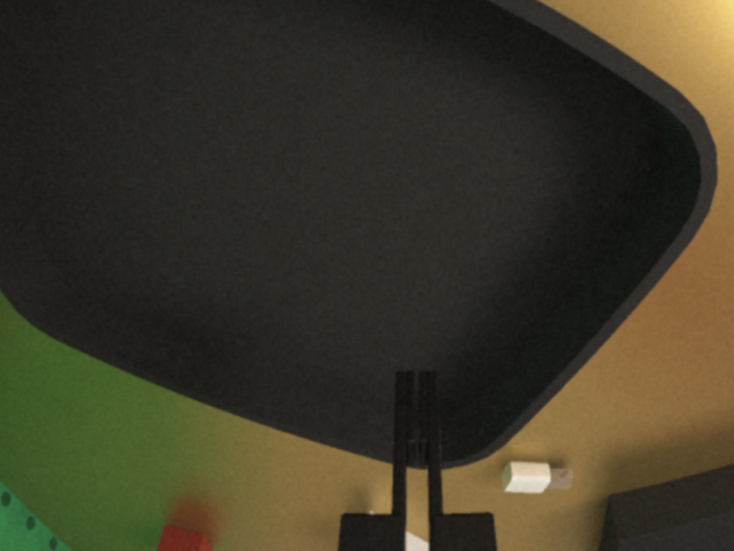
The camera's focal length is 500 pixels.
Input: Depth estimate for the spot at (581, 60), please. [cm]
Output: 12.6 centimetres
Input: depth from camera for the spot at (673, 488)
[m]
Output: 0.254 metres
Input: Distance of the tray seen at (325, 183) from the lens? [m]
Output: 0.161 metres
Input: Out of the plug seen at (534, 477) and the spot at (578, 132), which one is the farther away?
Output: the plug seen at (534, 477)
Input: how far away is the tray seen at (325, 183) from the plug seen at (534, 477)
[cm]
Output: 18.9 centimetres
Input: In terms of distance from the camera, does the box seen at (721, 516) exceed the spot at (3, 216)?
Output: yes
